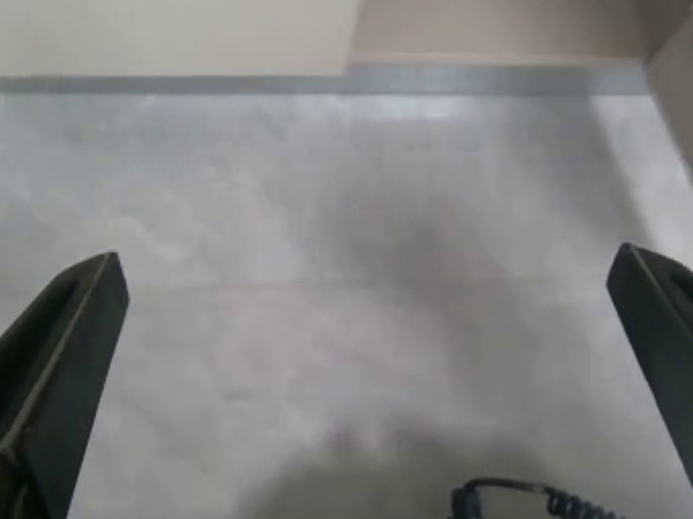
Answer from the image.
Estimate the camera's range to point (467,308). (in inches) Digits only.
29
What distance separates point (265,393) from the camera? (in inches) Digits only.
27
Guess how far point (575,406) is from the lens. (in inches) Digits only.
28
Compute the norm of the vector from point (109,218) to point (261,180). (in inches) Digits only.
7
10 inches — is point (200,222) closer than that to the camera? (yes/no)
no
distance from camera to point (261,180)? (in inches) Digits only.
30
